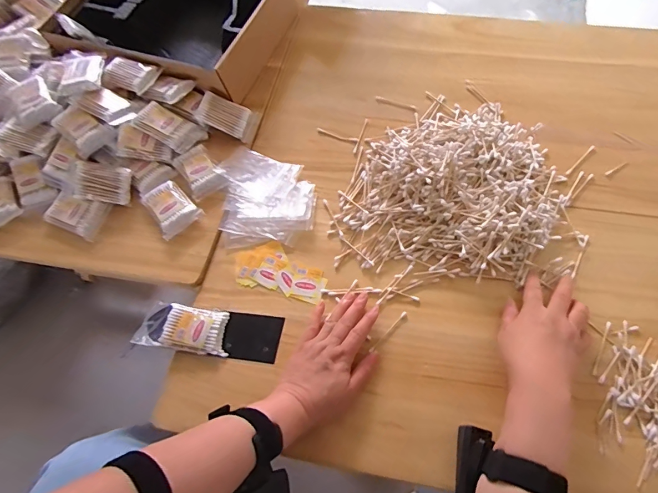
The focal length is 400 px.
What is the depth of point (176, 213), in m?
0.588
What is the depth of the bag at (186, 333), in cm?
53.2
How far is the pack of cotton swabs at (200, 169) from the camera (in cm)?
61.6
